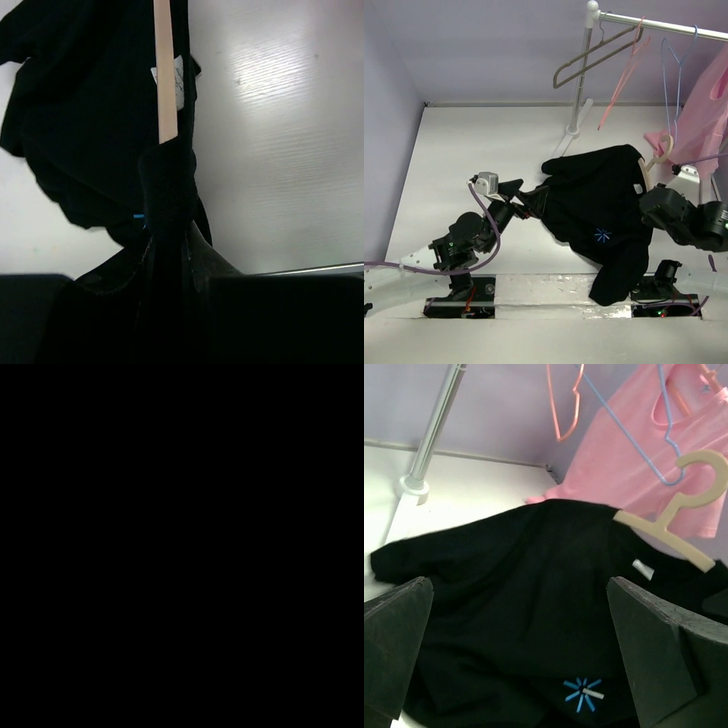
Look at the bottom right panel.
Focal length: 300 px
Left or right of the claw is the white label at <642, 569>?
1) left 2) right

2)

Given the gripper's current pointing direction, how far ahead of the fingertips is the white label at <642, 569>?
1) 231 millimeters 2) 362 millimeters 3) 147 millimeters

3)

